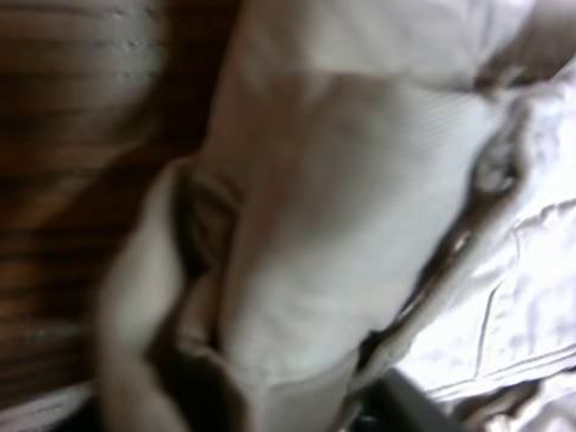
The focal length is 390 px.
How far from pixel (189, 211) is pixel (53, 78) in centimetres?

4 centimetres

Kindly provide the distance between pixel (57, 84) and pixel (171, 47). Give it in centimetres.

2 centimetres

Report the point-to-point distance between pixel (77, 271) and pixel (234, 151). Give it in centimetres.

4 centimetres

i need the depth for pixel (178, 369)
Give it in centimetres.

7 centimetres

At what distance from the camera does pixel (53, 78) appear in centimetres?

7 centimetres

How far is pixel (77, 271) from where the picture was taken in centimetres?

8 centimetres

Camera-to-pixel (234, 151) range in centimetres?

8 centimetres

